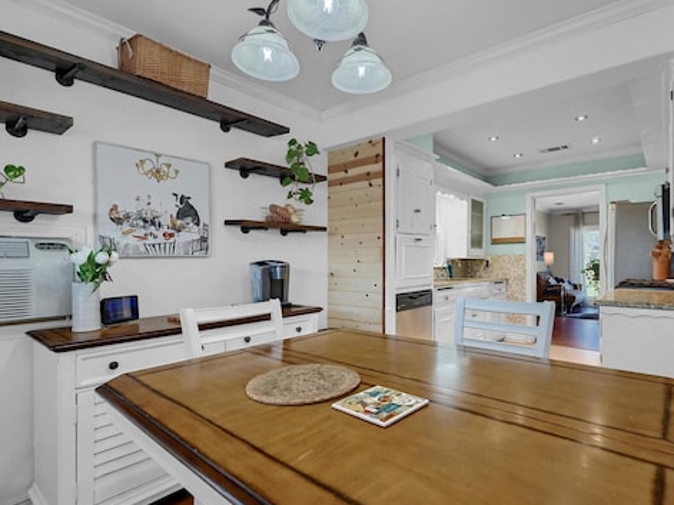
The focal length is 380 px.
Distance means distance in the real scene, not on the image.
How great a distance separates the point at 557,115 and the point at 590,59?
68.9 inches

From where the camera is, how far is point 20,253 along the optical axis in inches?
77.2

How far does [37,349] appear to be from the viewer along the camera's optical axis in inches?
76.3

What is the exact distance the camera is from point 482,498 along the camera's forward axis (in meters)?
0.56

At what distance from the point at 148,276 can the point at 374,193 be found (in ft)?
5.74

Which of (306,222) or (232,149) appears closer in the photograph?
(232,149)

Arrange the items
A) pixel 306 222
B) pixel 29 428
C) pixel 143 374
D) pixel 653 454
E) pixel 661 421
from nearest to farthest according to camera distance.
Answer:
1. pixel 653 454
2. pixel 661 421
3. pixel 143 374
4. pixel 29 428
5. pixel 306 222

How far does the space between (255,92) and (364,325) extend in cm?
203

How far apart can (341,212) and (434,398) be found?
256cm

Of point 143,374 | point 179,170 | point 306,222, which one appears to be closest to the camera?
point 143,374

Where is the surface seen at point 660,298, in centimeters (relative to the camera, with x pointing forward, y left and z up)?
(197, -186, -26)

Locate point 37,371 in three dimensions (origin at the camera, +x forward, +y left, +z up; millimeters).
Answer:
(1939, 1398, -566)

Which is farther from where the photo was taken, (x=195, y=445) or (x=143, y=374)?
(x=143, y=374)

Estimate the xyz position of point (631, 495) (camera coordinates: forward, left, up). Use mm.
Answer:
(538, -465, -383)

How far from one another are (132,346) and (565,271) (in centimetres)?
1027

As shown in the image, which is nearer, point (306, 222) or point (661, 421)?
point (661, 421)

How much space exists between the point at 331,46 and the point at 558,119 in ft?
8.37

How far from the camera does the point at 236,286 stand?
2.84 meters

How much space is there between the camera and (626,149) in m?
4.44

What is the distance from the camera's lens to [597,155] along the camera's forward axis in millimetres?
4686

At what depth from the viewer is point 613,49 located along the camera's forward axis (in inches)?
74.2

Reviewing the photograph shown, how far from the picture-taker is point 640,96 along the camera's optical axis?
241cm

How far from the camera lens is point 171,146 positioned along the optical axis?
8.39 feet
